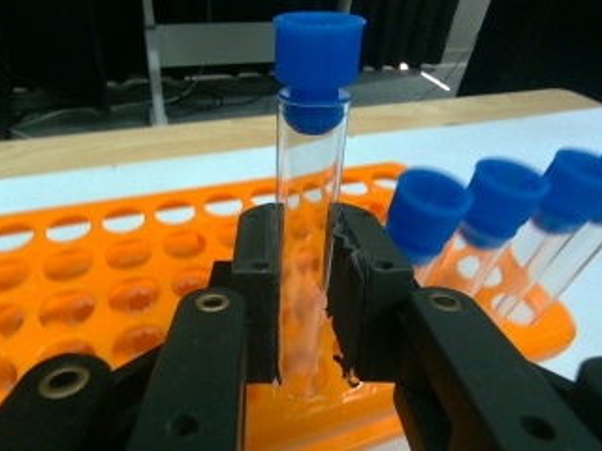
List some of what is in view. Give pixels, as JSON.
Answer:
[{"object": "clear blue-capped test tube", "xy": [309, 170]}]

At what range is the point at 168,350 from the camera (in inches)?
2.31

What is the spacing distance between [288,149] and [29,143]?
1.180ft

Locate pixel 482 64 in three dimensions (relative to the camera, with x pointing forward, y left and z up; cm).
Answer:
(141.8, -60.2, 53.8)

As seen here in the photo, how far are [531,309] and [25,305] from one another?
0.582 ft

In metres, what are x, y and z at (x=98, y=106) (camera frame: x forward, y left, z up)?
(1.428, 0.738, 0.436)

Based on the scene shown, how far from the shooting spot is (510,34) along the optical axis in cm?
132.3

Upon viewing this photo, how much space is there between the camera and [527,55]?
4.353 ft

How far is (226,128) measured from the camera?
0.40 meters

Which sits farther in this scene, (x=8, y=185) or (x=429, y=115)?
(x=429, y=115)

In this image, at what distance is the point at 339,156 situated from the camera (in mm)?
74

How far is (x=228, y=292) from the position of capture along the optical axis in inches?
2.88

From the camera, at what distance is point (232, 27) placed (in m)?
1.52

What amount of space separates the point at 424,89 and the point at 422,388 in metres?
2.42

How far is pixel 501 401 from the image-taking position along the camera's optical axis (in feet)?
0.17

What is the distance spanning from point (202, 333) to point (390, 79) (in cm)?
246.2

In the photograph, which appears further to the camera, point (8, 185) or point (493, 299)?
point (8, 185)

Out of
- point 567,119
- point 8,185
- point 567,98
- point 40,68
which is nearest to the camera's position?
point 8,185
